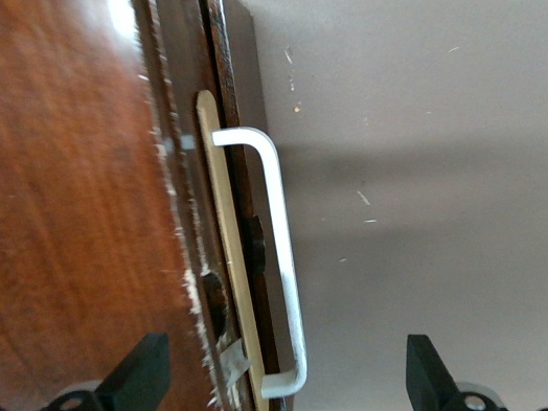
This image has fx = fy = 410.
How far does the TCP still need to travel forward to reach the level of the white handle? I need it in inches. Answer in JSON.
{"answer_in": 2.5}
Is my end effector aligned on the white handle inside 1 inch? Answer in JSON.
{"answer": false}
